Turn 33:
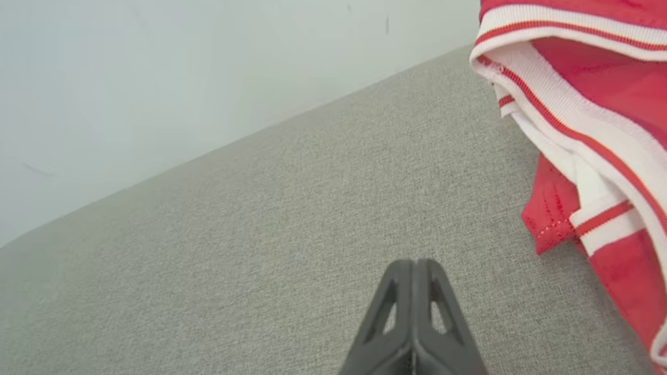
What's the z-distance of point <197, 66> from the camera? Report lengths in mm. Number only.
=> 636
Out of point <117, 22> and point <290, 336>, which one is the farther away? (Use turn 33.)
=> point <117, 22>
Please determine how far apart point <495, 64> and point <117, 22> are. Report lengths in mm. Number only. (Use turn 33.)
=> 554
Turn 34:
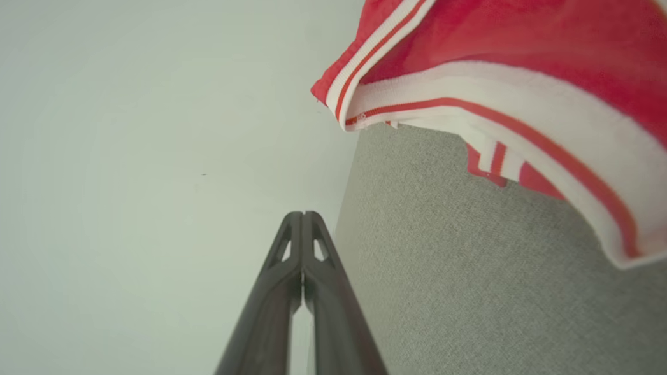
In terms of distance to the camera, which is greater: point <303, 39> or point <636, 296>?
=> point <303, 39>
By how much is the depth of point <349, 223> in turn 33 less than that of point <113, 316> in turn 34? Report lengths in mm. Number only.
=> 397
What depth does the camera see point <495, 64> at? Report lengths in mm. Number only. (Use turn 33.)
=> 180
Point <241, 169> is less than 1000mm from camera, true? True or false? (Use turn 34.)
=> True
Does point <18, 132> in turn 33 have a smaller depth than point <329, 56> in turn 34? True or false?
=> False
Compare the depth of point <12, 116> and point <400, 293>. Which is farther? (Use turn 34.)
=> point <12, 116>
